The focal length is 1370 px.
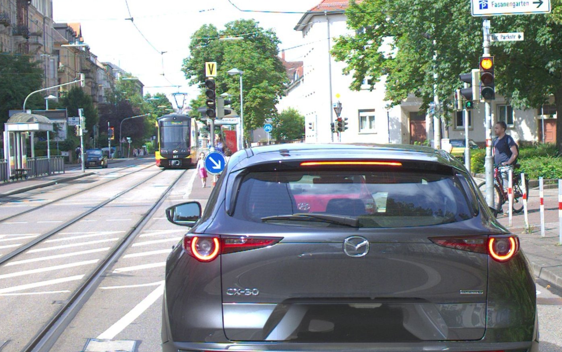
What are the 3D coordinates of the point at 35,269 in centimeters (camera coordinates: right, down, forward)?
(-303, 114, 1706)

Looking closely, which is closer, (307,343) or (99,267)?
(307,343)

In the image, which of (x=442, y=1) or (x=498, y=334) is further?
(x=442, y=1)

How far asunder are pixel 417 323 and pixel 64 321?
249 inches

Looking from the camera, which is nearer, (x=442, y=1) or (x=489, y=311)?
(x=489, y=311)

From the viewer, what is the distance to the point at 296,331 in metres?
6.06

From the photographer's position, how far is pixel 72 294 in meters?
14.1

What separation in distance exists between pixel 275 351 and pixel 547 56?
42.3 meters

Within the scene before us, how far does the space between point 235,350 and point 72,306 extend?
287 inches

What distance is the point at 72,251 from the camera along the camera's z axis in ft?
64.7

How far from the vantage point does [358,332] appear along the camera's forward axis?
6175 mm

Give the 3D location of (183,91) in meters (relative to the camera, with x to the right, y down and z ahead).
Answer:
(-2.74, -2.37, 38.75)

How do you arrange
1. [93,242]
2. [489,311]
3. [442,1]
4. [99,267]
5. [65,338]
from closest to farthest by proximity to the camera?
[489,311] → [65,338] → [99,267] → [93,242] → [442,1]

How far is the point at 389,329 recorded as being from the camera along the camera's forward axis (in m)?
6.13

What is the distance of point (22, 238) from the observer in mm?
22994

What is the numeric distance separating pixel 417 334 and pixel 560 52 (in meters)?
38.7

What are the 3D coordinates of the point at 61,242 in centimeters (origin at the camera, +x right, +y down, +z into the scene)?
(-344, 103, 2165)

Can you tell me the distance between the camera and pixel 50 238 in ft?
75.8

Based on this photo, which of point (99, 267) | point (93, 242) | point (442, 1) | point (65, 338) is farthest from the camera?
point (442, 1)

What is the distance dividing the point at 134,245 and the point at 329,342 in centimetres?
1459

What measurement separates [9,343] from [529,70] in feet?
119

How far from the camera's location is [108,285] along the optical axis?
15.0 m

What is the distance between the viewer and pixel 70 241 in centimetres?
2154
